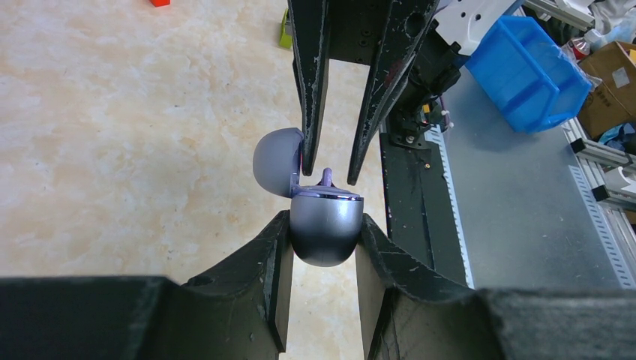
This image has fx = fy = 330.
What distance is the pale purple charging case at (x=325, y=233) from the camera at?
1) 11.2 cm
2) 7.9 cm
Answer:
1)
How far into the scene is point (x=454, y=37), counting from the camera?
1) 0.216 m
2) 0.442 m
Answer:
2)
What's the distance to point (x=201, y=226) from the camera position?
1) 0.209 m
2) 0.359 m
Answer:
2)
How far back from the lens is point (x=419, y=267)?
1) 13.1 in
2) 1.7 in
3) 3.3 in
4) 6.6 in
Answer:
3)
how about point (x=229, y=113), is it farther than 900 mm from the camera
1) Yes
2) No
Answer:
2)
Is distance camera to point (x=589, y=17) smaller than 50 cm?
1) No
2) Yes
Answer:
1)
